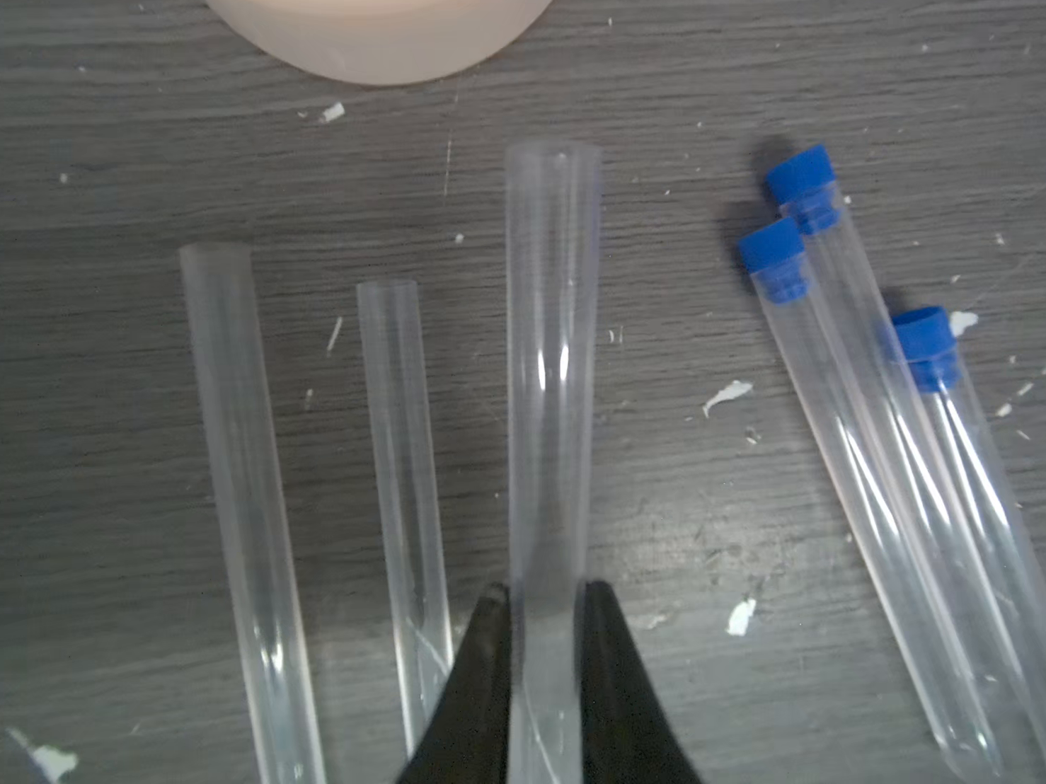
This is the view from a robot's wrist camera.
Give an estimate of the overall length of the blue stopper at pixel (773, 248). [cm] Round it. ~2 centimetres
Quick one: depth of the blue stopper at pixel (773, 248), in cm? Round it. ~13 centimetres
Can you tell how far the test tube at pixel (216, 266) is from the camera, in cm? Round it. ~13 centimetres
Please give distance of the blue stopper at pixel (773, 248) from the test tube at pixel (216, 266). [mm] ~151 millimetres
